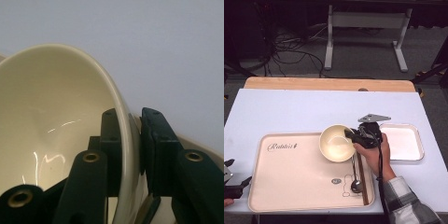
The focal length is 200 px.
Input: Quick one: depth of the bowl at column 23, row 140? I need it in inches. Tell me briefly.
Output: Depth: 7.0 inches.
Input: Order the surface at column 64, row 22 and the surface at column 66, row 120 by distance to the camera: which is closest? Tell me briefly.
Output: The surface at column 66, row 120 sits closer.
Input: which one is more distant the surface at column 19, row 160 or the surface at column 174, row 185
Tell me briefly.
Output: The surface at column 19, row 160 is more distant.
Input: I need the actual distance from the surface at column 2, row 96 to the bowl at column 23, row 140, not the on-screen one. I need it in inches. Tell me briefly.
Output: roughly 1.6 inches
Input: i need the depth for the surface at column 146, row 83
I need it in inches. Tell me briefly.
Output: 8.2 inches, roughly.
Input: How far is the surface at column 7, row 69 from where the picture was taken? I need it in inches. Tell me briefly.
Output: Around 6.1 inches.
